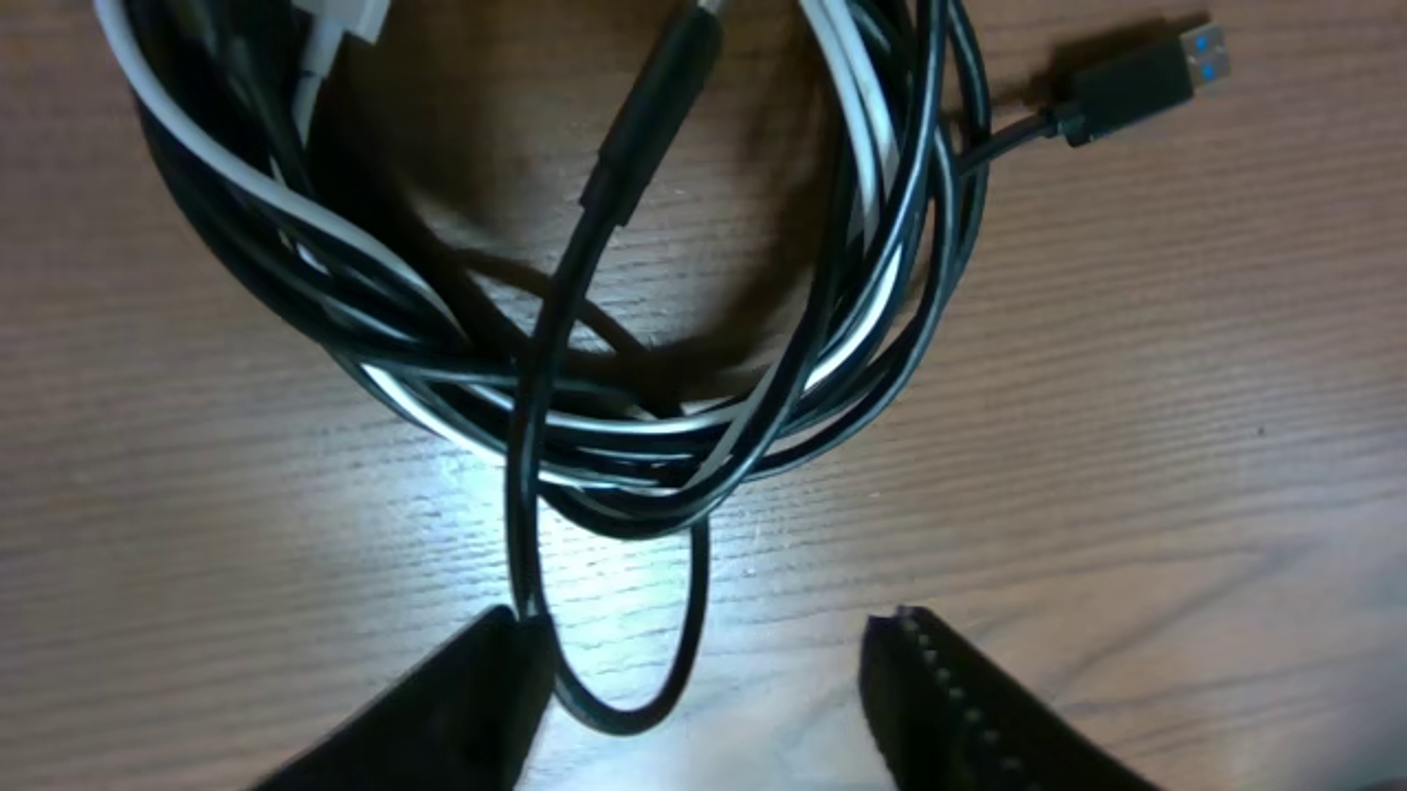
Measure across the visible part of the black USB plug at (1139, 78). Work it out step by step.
True size ≈ 1.3 cm
Edges: (1130, 54), (1153, 113)
Size in pixels = √((1153 − 1130)² + (113 − 54)²) = 63 px
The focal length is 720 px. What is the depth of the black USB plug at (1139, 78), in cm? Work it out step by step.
Depth = focal length × true size ÷ size in pixels = 720 × 1.3 ÷ 63 = 14.9 cm
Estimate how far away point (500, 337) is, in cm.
14.3
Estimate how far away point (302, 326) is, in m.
0.12
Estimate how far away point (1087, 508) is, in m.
0.21
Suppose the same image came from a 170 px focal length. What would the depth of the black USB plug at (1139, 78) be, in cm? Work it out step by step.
Depth = focal length × true size ÷ size in pixels = 170 × 1.3 ÷ 63 = 3.5 cm
